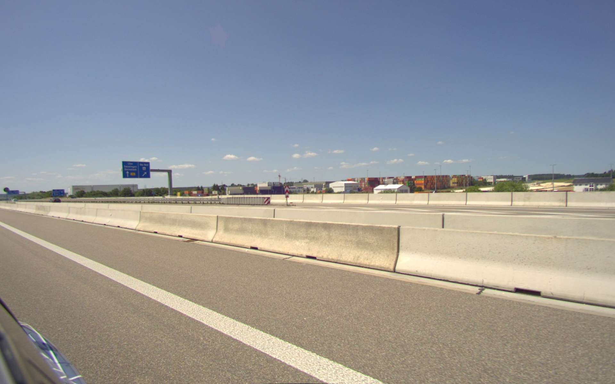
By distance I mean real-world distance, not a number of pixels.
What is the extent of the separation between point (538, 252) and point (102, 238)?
41.4ft

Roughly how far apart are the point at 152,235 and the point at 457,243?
10889 mm

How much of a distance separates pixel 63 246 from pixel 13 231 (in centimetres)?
796

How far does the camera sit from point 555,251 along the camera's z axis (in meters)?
4.42

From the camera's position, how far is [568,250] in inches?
171

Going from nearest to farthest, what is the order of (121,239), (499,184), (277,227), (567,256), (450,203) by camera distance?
(567,256) → (277,227) → (121,239) → (450,203) → (499,184)

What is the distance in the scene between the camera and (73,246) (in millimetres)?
9758

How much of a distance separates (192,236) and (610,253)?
10.00 metres

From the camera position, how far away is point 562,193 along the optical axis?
23872 mm

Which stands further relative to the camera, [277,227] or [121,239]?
[121,239]

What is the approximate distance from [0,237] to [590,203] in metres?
33.7

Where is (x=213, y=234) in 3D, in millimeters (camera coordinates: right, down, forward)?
(-2758, 1309, 9893)

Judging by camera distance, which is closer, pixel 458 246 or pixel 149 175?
pixel 458 246

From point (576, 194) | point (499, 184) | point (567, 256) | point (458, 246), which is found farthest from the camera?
point (499, 184)

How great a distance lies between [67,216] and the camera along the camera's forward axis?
2193 centimetres

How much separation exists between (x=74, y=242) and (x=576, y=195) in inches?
1195

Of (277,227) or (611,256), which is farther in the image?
(277,227)

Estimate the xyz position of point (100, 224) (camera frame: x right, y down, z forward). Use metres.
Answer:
(-10.64, 1.70, 16.81)

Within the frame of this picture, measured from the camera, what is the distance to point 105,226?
16.3 meters

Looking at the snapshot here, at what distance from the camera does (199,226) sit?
10.5 m

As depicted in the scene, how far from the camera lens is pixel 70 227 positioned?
1630 cm

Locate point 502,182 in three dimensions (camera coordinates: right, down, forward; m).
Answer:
(42.00, -1.71, 67.33)

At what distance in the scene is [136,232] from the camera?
43.8 feet
